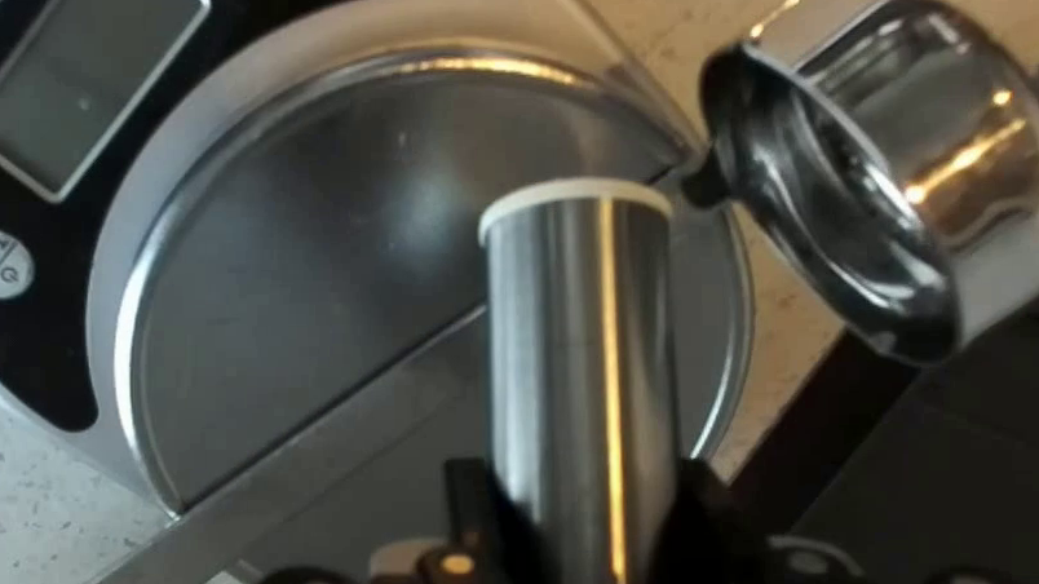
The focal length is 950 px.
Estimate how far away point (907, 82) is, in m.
0.13
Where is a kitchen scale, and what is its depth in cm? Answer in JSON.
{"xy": [199, 138], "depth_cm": 19.0}
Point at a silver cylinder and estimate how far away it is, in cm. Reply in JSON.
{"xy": [583, 442], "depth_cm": 15.2}
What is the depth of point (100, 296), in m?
0.20
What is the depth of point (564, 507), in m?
0.15
